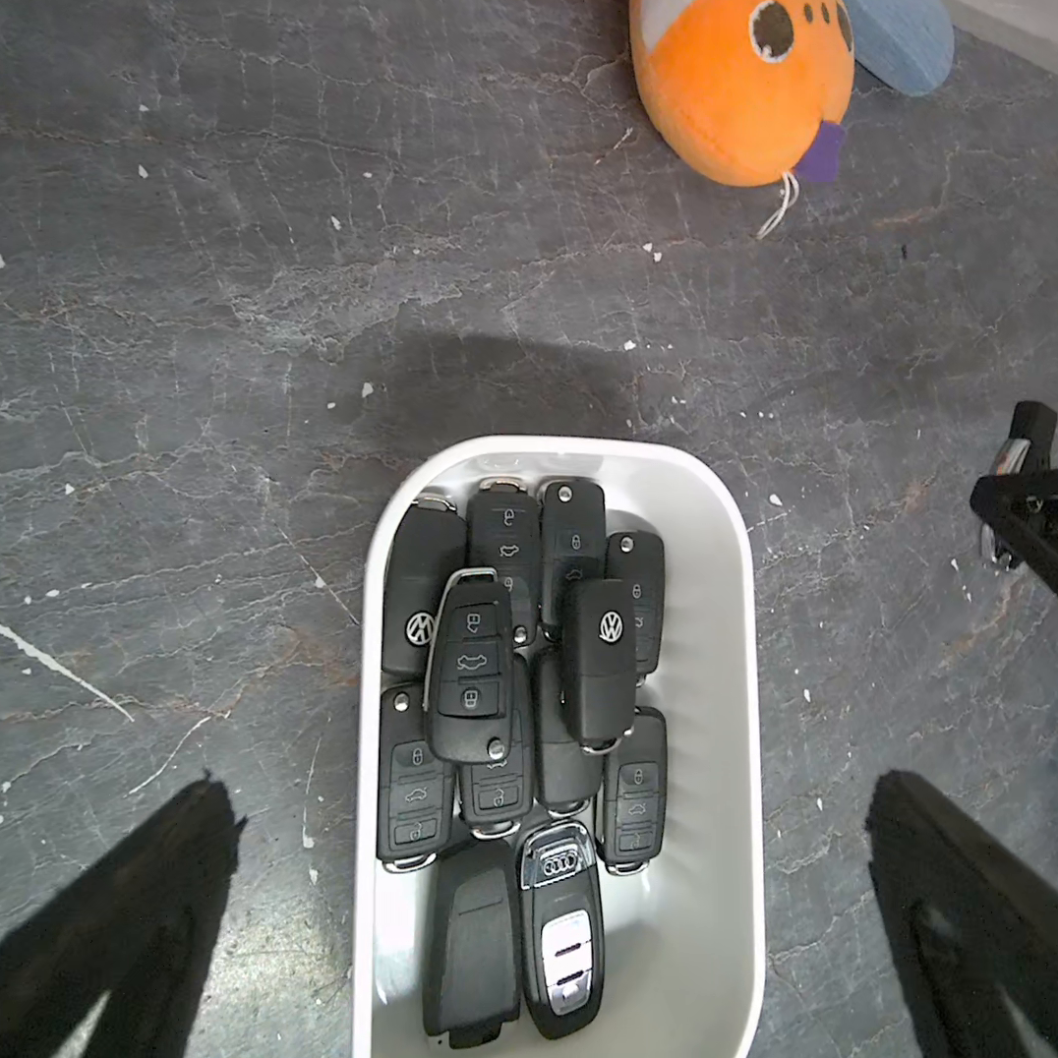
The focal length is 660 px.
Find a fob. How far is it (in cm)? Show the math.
Pixel: (563, 935)
Opposite edges: (519, 933), (602, 926)
Span in pixels = √((602 − 519)² + (933 − 926)²) = 83 px
True span ≈ 3.7 cm
Depth = focal length × true span ÷ span in pixels = 660 × 3.7 ÷ 83 = 29.4 cm
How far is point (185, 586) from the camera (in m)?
0.25
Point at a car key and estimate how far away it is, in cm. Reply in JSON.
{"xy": [628, 821], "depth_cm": 30.1}
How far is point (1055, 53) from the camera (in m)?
0.57
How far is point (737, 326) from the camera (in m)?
0.38
